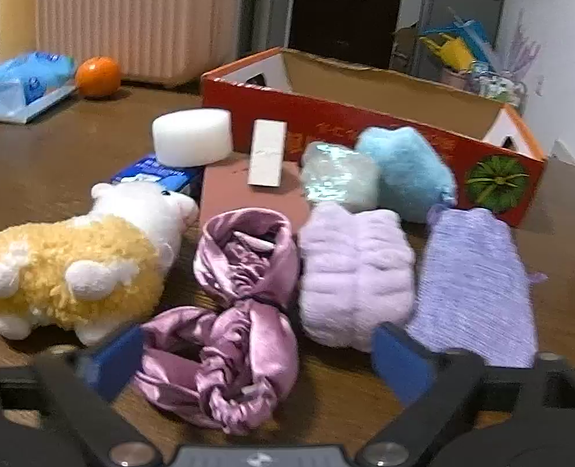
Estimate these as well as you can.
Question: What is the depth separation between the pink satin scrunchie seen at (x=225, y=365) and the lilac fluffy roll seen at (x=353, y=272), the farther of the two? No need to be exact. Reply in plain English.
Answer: by 4 centimeters

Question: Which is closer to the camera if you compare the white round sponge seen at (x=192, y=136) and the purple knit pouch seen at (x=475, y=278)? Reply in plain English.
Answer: The purple knit pouch is closest.

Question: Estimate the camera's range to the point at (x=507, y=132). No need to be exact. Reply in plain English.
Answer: 47 centimeters, roughly.

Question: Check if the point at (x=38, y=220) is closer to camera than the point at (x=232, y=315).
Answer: No.

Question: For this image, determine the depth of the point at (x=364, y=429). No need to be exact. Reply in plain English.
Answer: The camera is 19 centimeters from the point at (x=364, y=429).

